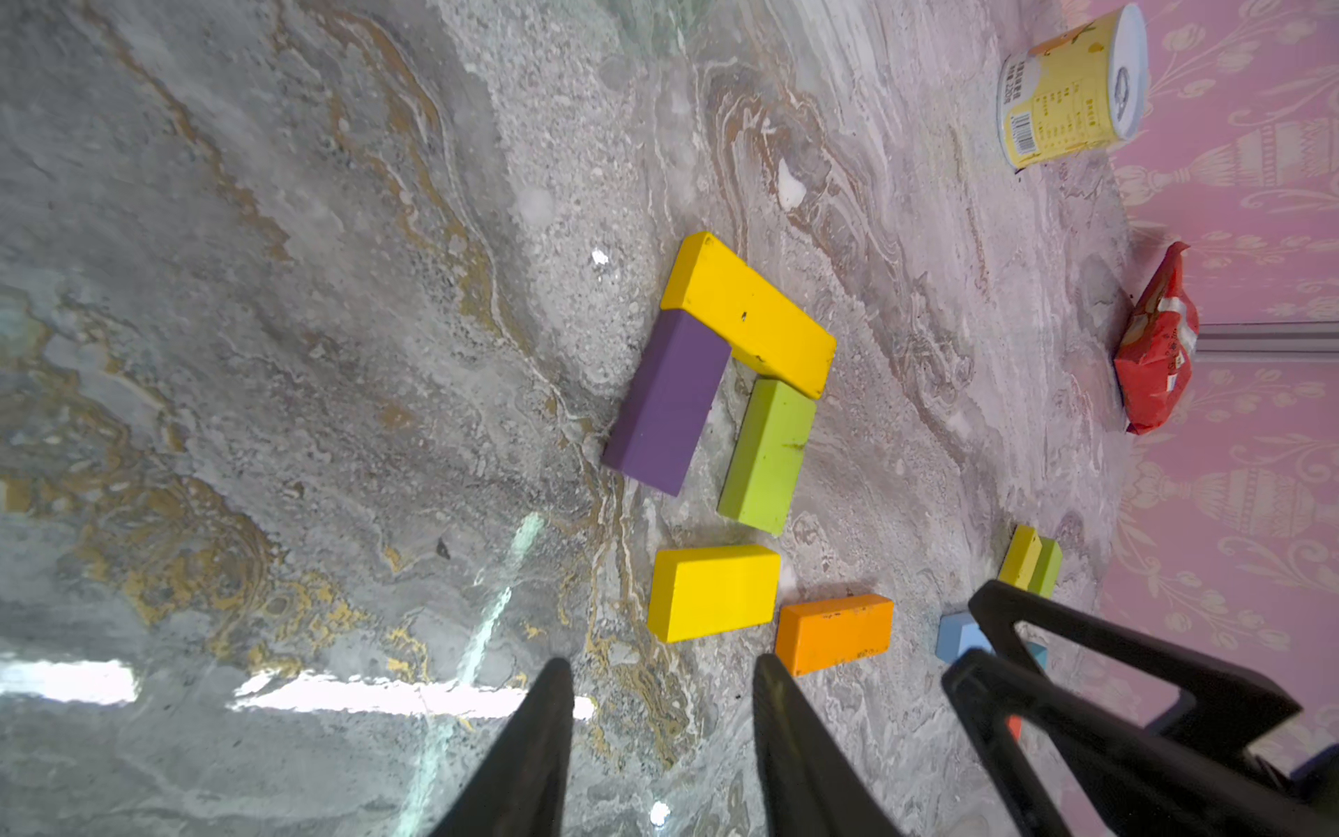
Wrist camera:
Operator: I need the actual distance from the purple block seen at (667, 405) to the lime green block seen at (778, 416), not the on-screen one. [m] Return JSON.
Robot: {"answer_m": 0.061}
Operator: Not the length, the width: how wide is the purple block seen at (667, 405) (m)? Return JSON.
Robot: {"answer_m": 0.031}
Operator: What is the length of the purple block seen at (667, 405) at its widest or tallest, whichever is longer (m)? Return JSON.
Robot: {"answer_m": 0.059}
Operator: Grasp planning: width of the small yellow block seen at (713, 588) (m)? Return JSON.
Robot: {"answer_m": 0.033}
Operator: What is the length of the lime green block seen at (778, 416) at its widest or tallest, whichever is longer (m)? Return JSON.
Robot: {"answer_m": 0.059}
